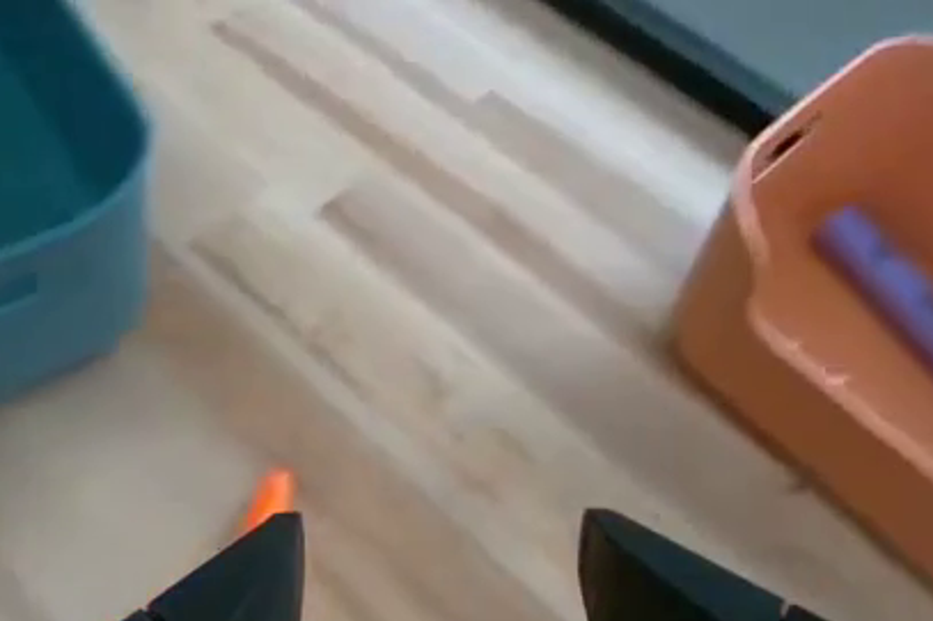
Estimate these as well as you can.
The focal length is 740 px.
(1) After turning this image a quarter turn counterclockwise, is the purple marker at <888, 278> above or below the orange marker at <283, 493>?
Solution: above
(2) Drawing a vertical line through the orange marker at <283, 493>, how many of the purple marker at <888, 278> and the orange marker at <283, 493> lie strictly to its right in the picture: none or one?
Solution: one
